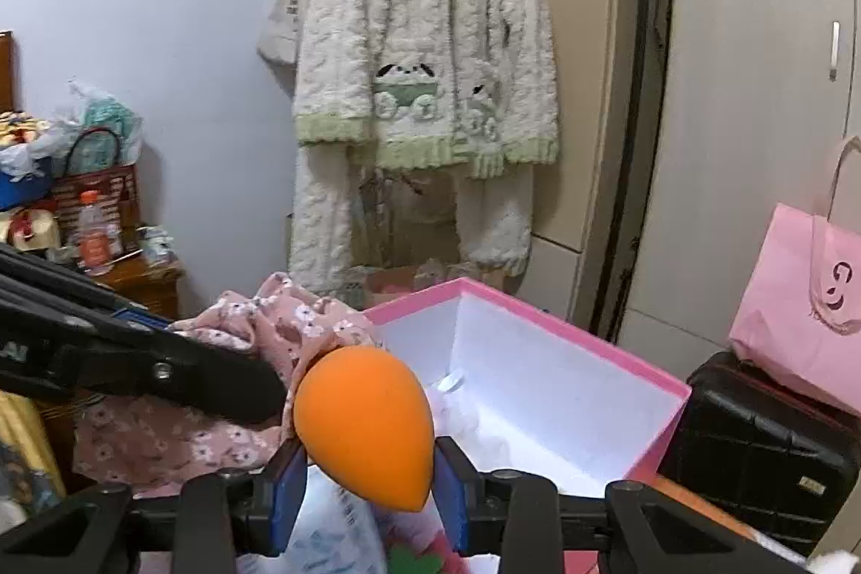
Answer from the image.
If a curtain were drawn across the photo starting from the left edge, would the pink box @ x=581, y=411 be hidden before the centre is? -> No.
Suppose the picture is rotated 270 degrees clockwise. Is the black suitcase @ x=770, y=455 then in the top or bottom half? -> Top.
